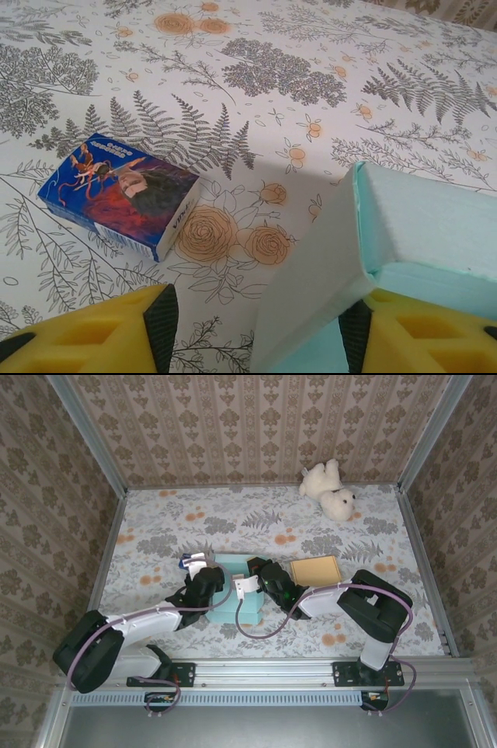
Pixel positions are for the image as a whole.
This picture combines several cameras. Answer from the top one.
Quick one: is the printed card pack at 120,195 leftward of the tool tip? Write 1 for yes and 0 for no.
1
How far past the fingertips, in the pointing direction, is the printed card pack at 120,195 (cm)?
7.9 centimetres
